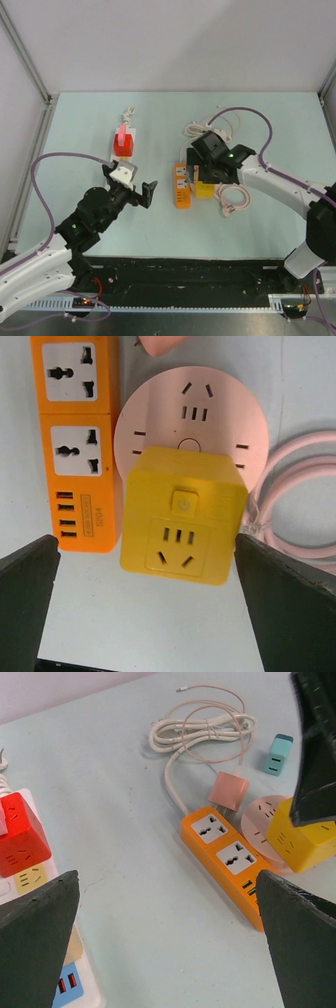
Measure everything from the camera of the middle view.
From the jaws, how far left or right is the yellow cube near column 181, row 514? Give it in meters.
0.018 right
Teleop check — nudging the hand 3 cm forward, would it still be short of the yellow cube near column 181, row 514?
no
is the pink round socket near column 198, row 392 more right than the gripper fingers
yes
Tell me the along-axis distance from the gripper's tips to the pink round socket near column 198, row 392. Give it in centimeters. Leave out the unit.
9.1
